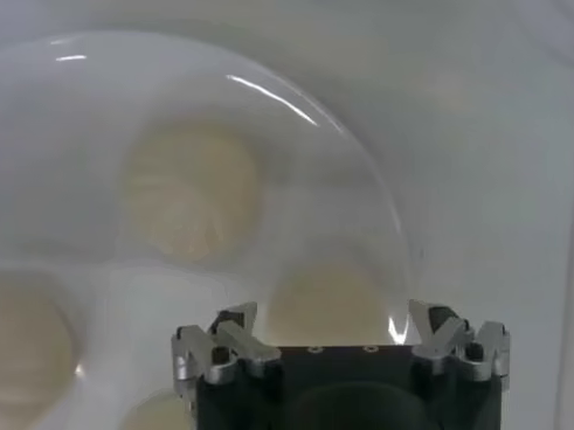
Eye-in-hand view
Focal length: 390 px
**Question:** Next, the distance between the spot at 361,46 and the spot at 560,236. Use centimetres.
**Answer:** 23.0

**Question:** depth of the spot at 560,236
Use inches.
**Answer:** 12.2

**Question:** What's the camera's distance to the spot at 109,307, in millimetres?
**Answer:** 230

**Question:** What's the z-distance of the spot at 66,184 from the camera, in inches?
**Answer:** 8.8

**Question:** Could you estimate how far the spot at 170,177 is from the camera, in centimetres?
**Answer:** 23.5

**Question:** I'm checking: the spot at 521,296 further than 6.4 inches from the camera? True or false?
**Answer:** True

